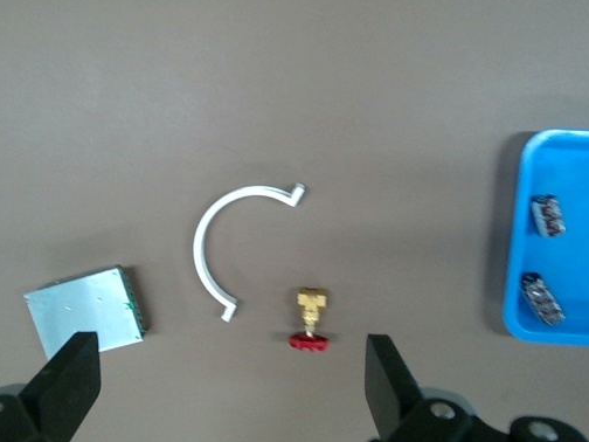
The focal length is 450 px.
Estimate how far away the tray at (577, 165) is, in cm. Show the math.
Actual size ≈ 26.1 cm
Edges: (567, 130), (567, 343)
Size in the image = 343 − 130 = 213 px
Distance from the camera = focal length × actual size ÷ size in the image = 450 × 26.1 ÷ 213 = 55.1 cm
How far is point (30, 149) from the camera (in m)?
0.591
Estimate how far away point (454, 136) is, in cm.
56.2
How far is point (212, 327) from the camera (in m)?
0.606
